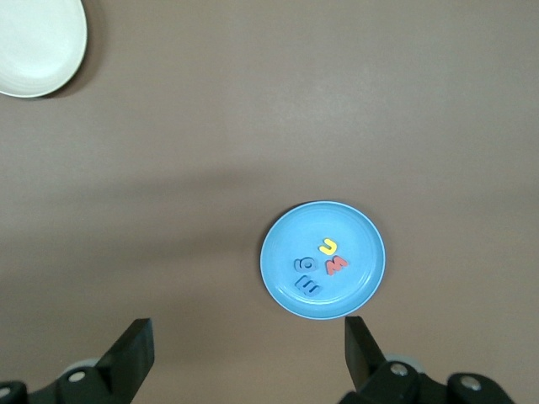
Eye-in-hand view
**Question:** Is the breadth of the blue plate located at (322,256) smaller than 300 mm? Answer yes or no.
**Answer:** yes

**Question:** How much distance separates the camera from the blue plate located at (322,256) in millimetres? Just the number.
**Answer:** 535

